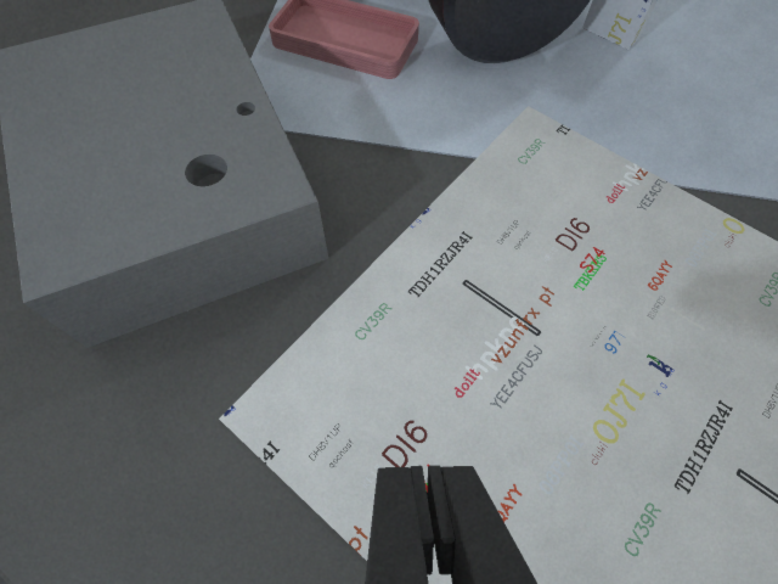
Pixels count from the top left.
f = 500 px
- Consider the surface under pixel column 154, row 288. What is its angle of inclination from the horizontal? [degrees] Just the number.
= 90
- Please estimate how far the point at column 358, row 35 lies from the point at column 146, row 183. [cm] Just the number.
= 15.8
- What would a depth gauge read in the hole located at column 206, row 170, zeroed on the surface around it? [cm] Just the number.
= 1.1
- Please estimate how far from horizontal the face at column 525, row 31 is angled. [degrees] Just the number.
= 90
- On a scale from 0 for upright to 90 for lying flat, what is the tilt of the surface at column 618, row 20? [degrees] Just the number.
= 0
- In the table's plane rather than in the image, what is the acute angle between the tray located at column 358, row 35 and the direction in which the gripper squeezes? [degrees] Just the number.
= 23
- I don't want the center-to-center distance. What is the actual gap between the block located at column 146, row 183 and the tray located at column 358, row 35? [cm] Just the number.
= 2.3
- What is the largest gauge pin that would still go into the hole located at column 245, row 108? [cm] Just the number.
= 0.8
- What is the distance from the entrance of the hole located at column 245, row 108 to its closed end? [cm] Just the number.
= 0.4
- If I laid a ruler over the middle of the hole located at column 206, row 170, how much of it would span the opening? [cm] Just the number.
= 1.6
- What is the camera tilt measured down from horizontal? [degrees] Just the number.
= 62
